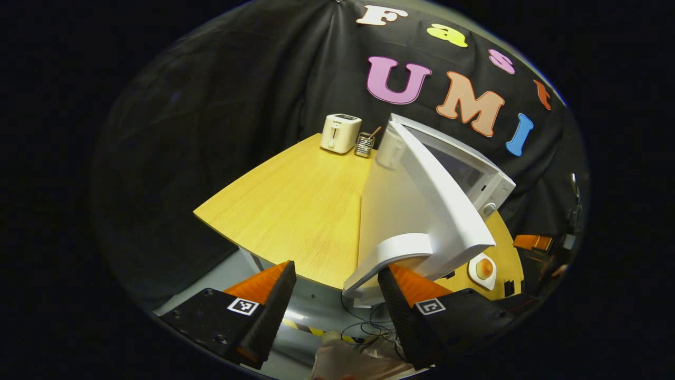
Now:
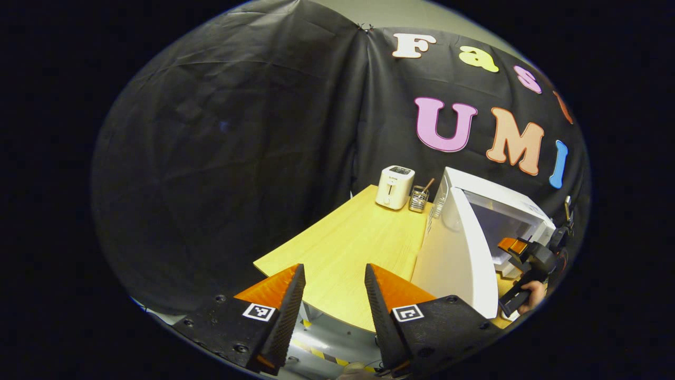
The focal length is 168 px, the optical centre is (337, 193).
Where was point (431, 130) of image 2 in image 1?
[381, 84]
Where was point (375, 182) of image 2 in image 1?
[321, 129]
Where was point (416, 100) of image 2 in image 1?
[370, 58]
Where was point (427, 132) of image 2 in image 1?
[377, 86]
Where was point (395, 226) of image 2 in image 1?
[339, 168]
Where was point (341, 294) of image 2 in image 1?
[282, 236]
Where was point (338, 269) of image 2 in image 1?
[277, 209]
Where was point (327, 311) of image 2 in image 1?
[268, 257]
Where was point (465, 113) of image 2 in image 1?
[419, 72]
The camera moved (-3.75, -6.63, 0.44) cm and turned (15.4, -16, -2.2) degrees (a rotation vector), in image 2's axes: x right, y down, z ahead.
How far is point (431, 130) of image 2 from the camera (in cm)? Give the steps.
Same point in image 1: (381, 84)
Lens distortion: too large to triangulate
Estimated depth: about 70.8 cm
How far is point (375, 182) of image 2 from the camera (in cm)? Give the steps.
Same point in image 1: (321, 129)
Lens distortion: too large to triangulate
Estimated depth: about 97.1 cm
